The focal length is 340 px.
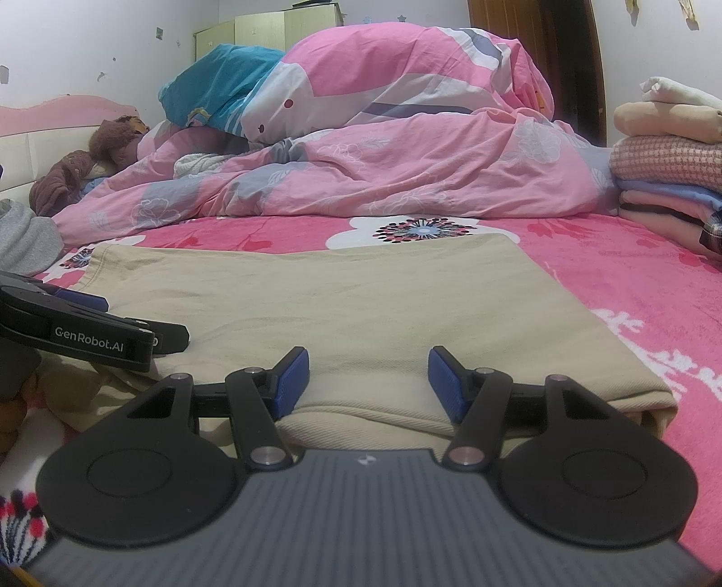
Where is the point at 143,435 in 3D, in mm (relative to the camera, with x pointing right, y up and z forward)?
(-46, -32, 53)

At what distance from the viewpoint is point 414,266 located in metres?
0.24

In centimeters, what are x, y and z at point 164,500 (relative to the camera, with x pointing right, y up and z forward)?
(-3.3, -3.6, 3.8)

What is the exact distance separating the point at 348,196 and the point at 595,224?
40.8 centimetres

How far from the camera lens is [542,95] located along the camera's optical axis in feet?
2.35

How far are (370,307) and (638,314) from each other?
19.1cm

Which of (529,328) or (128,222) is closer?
(529,328)

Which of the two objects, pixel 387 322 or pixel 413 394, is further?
pixel 387 322

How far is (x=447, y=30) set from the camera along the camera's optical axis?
63.9cm

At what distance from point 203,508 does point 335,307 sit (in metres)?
0.16

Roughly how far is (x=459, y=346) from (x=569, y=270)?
0.19 metres

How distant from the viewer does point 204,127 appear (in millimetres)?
821

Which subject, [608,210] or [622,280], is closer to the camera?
[622,280]

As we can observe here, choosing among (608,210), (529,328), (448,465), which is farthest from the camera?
(608,210)

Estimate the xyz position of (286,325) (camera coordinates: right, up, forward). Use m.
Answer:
(-0.044, -0.025, 0.178)

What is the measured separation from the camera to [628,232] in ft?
1.33

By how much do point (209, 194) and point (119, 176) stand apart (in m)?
0.39

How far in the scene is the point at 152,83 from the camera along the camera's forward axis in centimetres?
144.6

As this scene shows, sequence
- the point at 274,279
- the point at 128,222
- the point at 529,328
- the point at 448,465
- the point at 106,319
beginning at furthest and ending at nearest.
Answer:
the point at 128,222 > the point at 274,279 > the point at 529,328 > the point at 106,319 > the point at 448,465

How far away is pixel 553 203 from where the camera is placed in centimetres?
48.1

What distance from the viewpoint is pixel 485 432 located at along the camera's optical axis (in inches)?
2.46

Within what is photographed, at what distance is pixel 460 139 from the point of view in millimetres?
552

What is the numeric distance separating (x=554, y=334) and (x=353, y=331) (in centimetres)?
10.5
